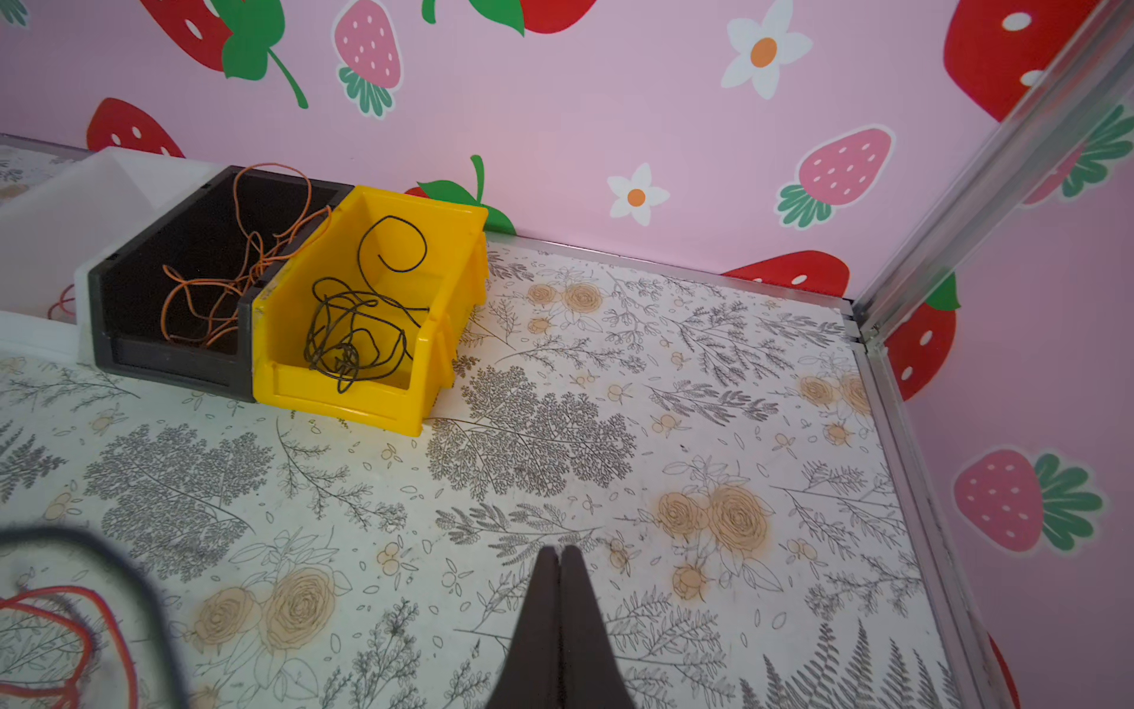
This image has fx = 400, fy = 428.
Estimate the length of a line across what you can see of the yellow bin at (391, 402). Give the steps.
Actual size ≈ 18.5 cm
Edge pixels: (343, 418), (393, 193)
Size in pixels = √((393 − 343)² + (418 − 193)²) = 230 px
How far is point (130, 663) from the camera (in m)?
0.21
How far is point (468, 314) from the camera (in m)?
0.35
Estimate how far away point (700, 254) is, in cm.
44.6
